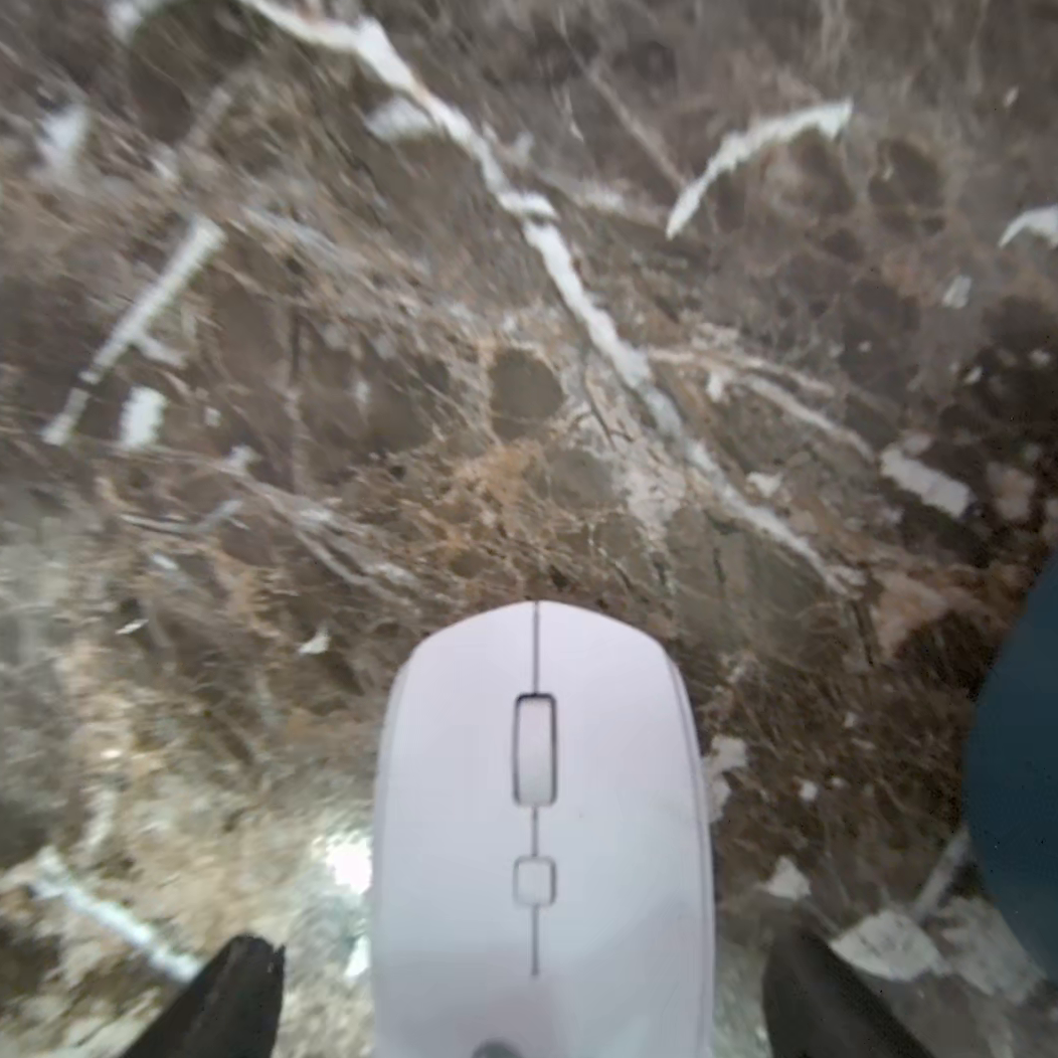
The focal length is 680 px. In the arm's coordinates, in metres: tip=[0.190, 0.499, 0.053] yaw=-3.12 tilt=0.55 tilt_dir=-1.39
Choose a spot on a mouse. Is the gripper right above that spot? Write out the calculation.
Mouse: at (540, 820)
Going straight down, the gripper lands at: (520, 949)
Gap right in the image ≈ 0.002 m
Gap up in the image ≈ 0.017 m
Image right, in the arm's axes = (cos(yaw), sin(yaw)) = (cos(-3.12), sin(-3.12)) = (-1.000, -0.022)
Image up, in the arm's axes = (-sin(yaw), cos(yaw)) = (0.022, -1.000)
Move = gap right × image right + gap up × image up = 0.002 × (-1.000, -0.022) + 0.017 × (0.022, -1.000) = (-0.002, -0.017) m
Target = tip + move = (0.190, 0.499) + (-0.002, -0.017) = (0.188, 0.482) m
Distance to move = √((-0.002)² + (-0.017)²) = 0.017 m
Lined up (within 0.02 m)? 0.017 < 0.02, so yes
